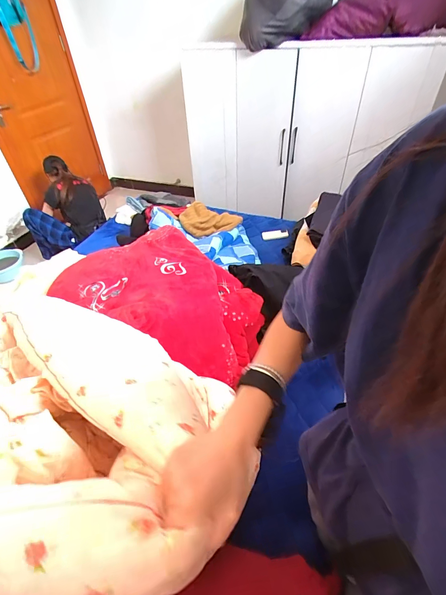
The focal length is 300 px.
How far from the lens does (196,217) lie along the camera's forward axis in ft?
5.334

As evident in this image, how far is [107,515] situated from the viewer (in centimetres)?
27.3

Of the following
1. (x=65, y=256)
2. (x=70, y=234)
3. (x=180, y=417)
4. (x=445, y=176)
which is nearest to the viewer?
(x=445, y=176)

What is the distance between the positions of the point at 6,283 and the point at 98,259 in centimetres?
167.5

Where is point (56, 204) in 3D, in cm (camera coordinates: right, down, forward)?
(-128.9, -71.6, 233.3)

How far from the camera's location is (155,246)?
46.36 inches

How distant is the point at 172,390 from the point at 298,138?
220.9 centimetres

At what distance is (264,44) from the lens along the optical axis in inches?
78.61

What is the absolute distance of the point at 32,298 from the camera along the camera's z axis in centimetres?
140.0

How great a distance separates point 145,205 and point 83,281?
98.3 cm

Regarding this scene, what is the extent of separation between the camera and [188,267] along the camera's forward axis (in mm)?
1045

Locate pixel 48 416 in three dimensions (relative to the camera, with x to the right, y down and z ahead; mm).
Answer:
(-254, 173, 440)

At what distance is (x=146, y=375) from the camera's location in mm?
478

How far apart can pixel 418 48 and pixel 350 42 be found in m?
0.378

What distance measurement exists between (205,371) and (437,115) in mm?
730

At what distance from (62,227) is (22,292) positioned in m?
1.094

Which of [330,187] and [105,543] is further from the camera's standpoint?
[330,187]

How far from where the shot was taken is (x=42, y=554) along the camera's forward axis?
0.254 metres

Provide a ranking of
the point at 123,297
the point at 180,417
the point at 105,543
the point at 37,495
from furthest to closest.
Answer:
the point at 123,297 > the point at 180,417 > the point at 37,495 > the point at 105,543

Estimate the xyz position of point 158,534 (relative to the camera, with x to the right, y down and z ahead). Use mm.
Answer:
(-57, 210, 268)

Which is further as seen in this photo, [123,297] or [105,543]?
[123,297]

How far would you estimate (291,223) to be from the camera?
1870 mm
